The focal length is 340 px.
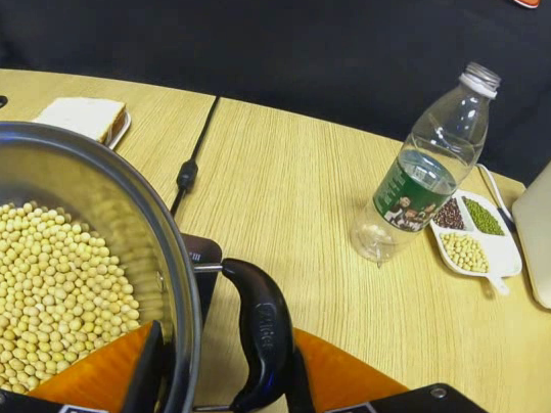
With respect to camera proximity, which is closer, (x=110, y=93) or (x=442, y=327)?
(x=442, y=327)

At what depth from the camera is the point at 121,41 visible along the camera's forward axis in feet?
1.51

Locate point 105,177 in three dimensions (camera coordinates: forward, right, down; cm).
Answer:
(15.6, -9.0, -1.7)

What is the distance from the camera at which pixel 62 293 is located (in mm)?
163

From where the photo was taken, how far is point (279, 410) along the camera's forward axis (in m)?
0.19

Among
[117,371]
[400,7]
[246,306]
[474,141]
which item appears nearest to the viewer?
[117,371]

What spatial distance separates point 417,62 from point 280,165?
0.35m

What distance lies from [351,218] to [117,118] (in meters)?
0.29

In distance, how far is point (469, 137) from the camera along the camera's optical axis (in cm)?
20.9

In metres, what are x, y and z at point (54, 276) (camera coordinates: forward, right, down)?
(0.169, -0.136, 0.053)

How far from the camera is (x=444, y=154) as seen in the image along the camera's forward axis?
223mm

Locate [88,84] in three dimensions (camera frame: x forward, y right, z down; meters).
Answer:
(0.430, -0.294, -0.225)

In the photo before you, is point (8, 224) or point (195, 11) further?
point (195, 11)

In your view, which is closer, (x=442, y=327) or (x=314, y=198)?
(x=442, y=327)

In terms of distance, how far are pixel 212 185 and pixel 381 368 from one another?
0.26 meters

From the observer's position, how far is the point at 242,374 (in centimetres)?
20.8

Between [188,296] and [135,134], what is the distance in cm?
30.6

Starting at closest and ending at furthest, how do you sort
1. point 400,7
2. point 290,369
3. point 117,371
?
point 117,371
point 290,369
point 400,7

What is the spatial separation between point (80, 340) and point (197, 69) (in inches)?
20.41

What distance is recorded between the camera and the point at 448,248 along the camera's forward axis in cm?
32.8

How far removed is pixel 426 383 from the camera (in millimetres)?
231

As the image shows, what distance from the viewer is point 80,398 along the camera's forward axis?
71 mm

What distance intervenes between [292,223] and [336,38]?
1.200 ft
